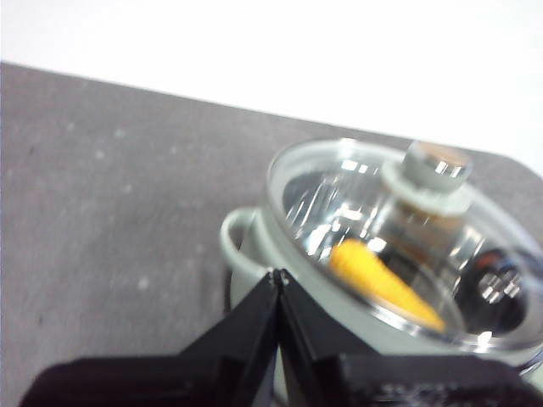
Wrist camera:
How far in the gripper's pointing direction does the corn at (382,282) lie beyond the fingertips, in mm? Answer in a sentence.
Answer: The forward offset of the corn at (382,282) from the gripper's fingertips along the tool axis is 159 mm.
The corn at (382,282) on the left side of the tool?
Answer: No
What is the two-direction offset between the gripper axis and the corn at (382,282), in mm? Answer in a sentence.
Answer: In gripper coordinates, pointing the fingers straight at the corn at (382,282) calls for a shift of 86 mm to the right and 100 mm down.
